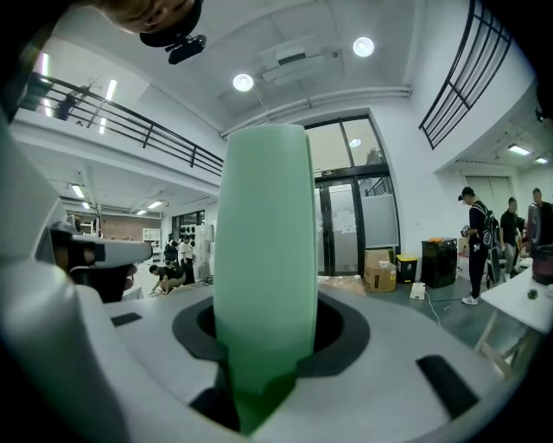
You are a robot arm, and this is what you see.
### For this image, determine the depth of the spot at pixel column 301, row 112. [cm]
~296.5 centimetres

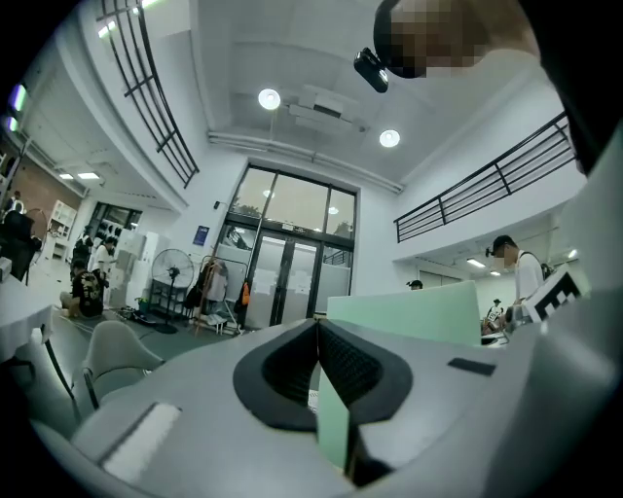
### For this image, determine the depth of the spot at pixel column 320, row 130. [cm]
~295.3 centimetres

